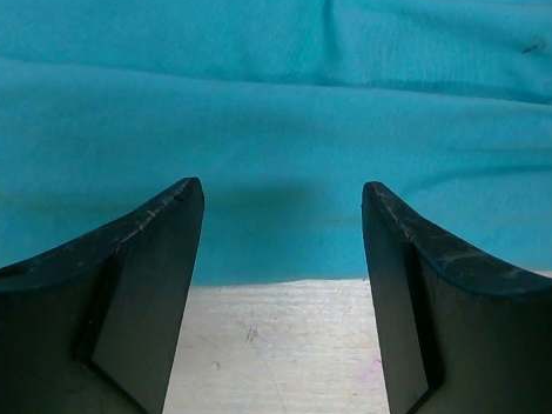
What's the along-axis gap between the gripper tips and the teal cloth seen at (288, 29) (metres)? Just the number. 0.080
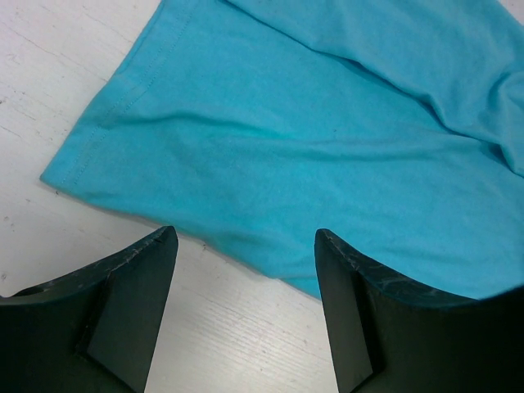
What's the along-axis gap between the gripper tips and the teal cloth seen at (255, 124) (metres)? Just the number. 0.102
